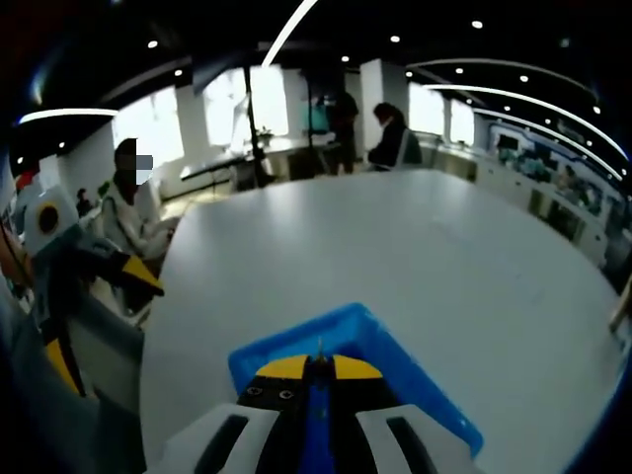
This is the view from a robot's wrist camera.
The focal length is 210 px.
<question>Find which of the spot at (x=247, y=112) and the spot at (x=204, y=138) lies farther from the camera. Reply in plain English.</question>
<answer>When the spot at (x=247, y=112) and the spot at (x=204, y=138) are compared by camera distance, the farther is the spot at (x=204, y=138).</answer>
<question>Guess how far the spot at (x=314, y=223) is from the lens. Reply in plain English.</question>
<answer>The camera sees the spot at (x=314, y=223) at a depth of 43.6 centimetres.</answer>
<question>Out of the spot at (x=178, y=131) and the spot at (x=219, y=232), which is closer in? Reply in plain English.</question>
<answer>Looking at the spot at (x=178, y=131) and the spot at (x=219, y=232), what sits nearer the lens is the spot at (x=219, y=232).</answer>
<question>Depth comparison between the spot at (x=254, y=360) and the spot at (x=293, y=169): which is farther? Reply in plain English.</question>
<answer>Comparing the spot at (x=254, y=360) with the spot at (x=293, y=169), the object at greater depth is the spot at (x=293, y=169).</answer>
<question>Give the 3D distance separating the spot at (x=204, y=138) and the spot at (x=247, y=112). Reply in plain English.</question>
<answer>Taking depth into account, the spot at (x=204, y=138) and the spot at (x=247, y=112) are 355.1 centimetres apart.</answer>
